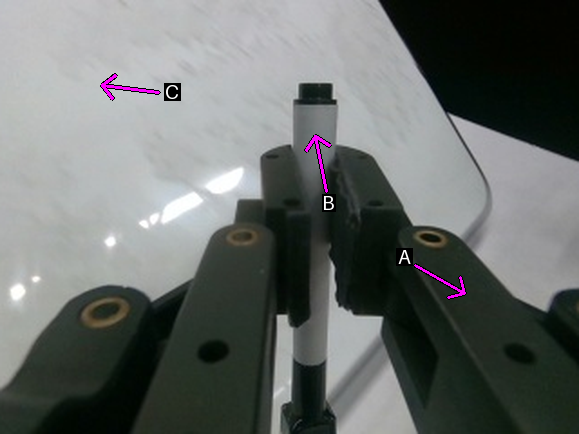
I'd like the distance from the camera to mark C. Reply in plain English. It's 20.2 centimetres away.
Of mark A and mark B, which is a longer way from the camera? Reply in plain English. Mark B is the more distant one.
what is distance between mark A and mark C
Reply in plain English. Somewhere around 20.3 centimetres.
